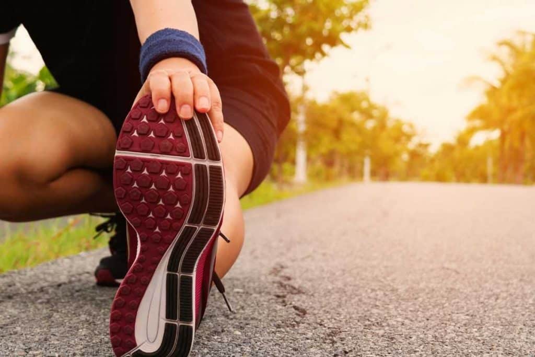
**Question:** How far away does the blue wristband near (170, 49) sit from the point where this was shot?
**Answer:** 104 cm

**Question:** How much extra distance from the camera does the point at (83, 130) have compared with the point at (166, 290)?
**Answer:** 25 cm

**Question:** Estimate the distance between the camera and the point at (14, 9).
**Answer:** 130 cm

